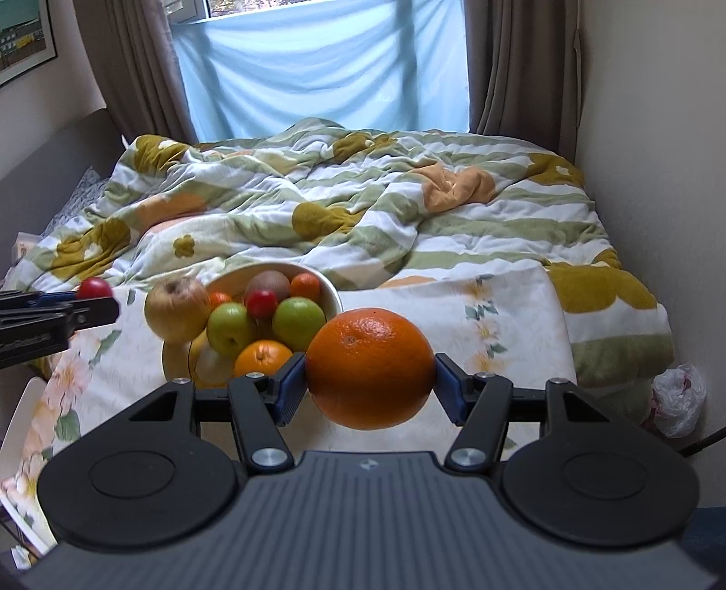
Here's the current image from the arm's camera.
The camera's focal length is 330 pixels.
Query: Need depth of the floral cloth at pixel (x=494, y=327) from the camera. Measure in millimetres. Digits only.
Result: 325
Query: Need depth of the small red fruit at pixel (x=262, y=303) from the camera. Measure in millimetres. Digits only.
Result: 304
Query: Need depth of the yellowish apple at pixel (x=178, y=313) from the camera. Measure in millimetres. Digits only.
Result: 279
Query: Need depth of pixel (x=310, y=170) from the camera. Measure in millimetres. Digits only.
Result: 1024
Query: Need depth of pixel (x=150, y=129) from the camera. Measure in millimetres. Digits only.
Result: 1226
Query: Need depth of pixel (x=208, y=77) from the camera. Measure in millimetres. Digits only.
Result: 1261
